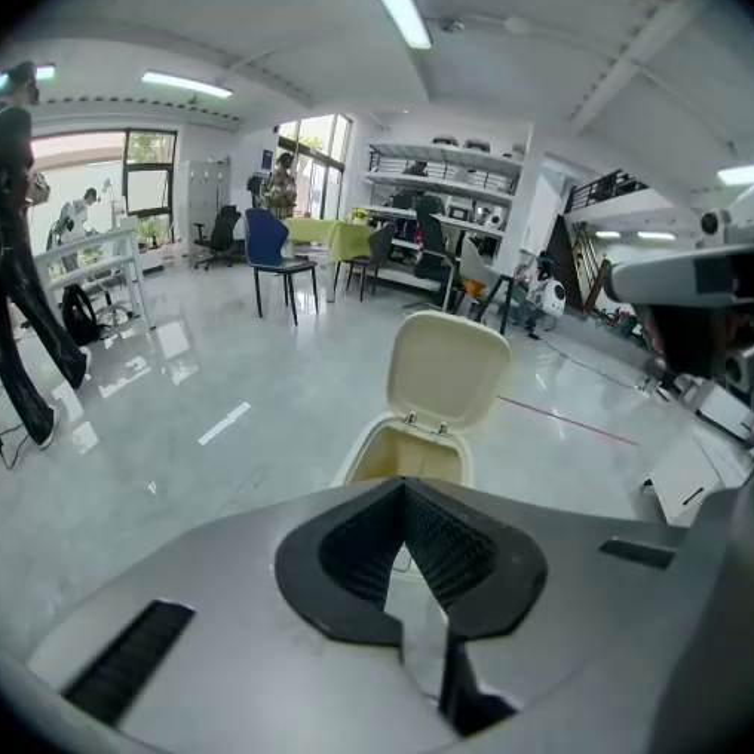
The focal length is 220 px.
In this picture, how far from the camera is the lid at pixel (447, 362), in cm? 35.0 cm.
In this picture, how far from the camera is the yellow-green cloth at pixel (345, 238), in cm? 182.6 cm.
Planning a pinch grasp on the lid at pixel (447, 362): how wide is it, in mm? 185 mm.
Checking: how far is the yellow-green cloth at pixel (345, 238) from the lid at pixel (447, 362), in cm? 198.0 cm.
